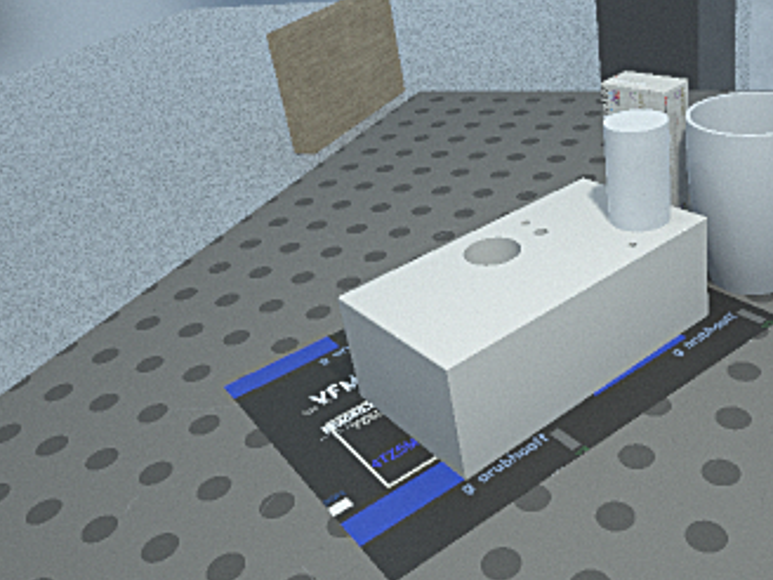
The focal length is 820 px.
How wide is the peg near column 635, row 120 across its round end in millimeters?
38
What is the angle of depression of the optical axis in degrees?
29
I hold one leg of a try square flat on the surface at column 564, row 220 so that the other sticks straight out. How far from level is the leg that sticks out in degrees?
90
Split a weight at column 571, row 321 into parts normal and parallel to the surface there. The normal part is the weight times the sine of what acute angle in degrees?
0
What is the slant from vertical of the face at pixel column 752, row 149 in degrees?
0
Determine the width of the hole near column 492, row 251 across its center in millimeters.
36
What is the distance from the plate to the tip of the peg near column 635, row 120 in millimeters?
65
